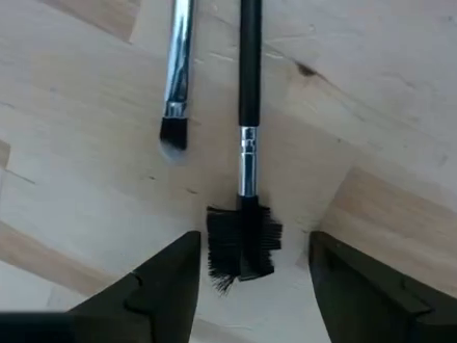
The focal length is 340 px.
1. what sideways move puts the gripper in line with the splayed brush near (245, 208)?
0.2 inches to the left
